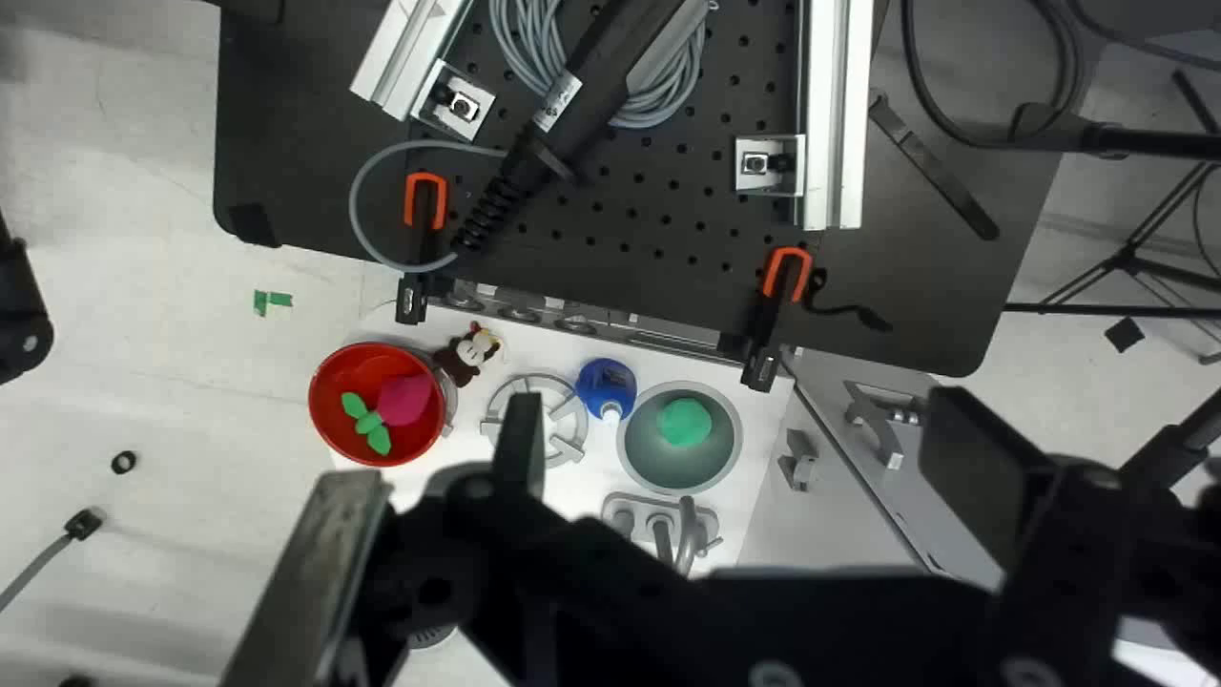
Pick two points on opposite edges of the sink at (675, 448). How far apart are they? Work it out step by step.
Real span ≈ 16.2 cm
Opposite edges: (648, 489), (714, 390)
Span in the image = sqrt((714 - 648)^2 + (489 - 390)^2) = 119 px
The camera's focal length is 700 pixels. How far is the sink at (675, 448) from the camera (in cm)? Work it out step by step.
Depth = focal length * real span / span in the image = 700 * 16.2 / 119 = 95.3 cm
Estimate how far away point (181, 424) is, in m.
1.406
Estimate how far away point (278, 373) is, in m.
1.373
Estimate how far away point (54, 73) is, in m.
1.204
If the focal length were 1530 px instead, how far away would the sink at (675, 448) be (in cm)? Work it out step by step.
Depth = focal length * real span / span in the image = 1530 * 16.2 / 119 = 208.3 cm
